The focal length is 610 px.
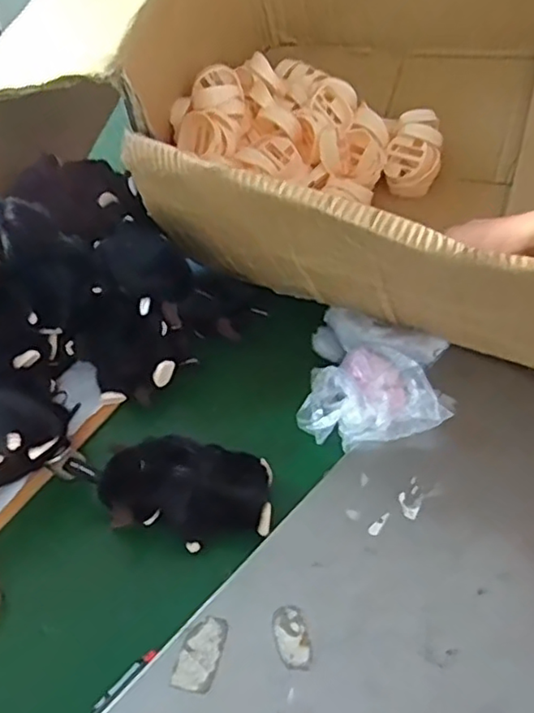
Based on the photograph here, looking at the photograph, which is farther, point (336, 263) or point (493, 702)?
point (336, 263)

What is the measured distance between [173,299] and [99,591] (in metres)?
0.264

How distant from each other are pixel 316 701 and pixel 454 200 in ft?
1.880

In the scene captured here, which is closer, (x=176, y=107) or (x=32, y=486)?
(x=32, y=486)

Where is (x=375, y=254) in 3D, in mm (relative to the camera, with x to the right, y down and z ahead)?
(87, -81, 489)

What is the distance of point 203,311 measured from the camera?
62.9 cm

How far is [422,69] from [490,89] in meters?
0.097

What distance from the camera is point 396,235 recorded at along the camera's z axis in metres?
0.457

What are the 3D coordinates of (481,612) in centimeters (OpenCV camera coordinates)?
(15.0, 17.8, 41.9)

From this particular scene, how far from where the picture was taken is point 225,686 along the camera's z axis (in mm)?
390

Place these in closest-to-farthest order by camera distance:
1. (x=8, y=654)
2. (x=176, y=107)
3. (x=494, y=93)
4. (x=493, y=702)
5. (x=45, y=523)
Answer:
(x=493, y=702)
(x=8, y=654)
(x=45, y=523)
(x=176, y=107)
(x=494, y=93)

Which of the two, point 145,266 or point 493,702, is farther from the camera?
point 145,266

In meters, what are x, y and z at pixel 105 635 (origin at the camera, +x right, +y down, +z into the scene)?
(-0.119, 0.206, 0.453)

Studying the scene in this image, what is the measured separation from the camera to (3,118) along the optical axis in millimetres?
770

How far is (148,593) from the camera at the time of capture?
1.543 feet

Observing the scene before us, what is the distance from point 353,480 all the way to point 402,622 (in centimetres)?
11.9

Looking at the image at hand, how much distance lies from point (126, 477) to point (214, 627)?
0.454 feet

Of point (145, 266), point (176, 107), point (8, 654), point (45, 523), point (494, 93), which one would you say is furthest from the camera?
point (494, 93)

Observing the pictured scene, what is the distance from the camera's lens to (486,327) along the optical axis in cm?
52.4

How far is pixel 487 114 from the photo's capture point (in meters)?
0.771

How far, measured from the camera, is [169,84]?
67.3 centimetres

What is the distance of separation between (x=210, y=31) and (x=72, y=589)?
63.5 centimetres

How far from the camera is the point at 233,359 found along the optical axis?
645mm
